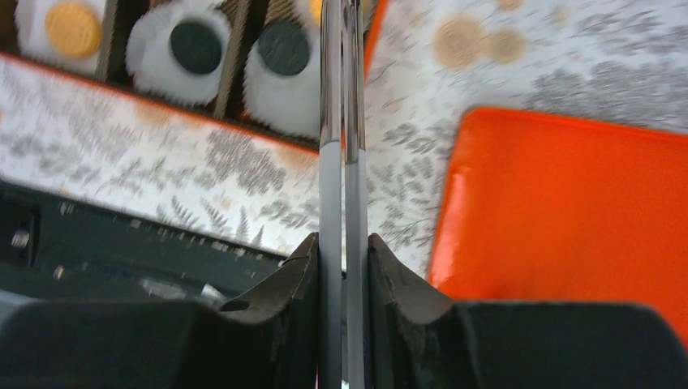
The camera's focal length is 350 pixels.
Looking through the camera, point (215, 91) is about 31 cm away.
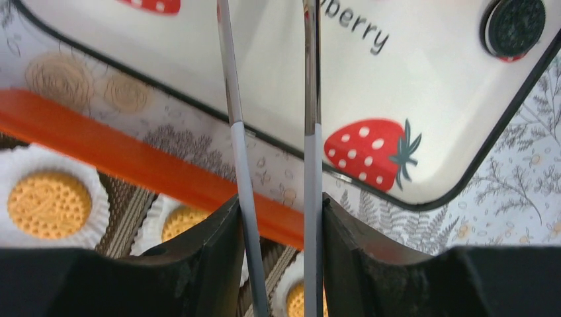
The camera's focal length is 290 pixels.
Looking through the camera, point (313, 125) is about 13 cm away.
